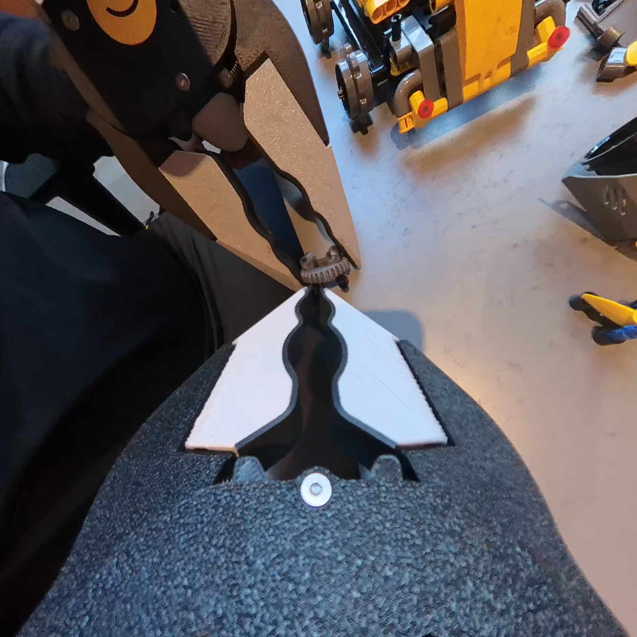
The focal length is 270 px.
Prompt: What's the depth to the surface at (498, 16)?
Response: 119 millimeters.

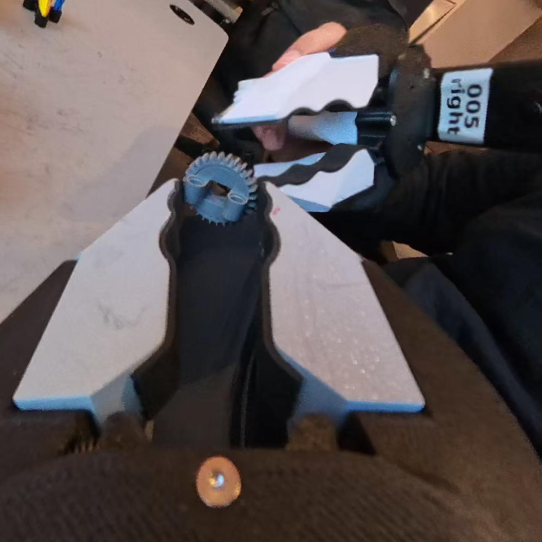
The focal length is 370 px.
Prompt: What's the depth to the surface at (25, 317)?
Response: 74 millimeters.

